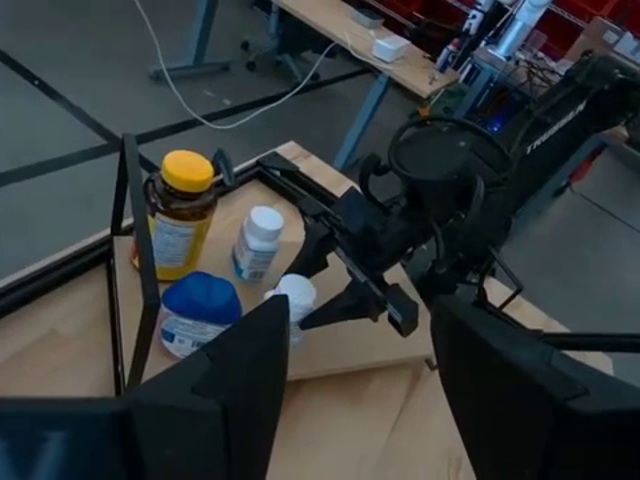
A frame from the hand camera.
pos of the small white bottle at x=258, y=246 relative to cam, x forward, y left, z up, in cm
(47.7, 7.6, -0.2)
